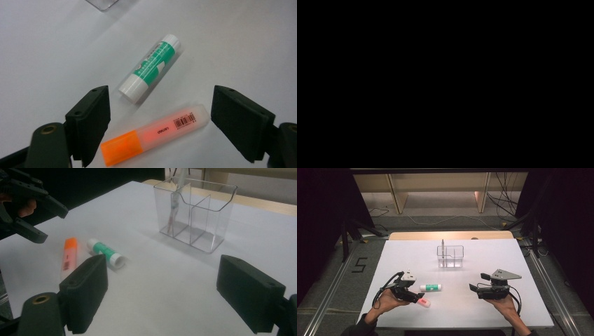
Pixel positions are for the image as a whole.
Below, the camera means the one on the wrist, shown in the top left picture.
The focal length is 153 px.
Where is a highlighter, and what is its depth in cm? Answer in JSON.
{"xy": [154, 134], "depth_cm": 15.7}
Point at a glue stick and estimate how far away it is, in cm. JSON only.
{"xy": [151, 66], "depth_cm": 17.5}
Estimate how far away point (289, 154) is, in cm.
5.2
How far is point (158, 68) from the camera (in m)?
0.179
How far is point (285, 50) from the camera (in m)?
0.207
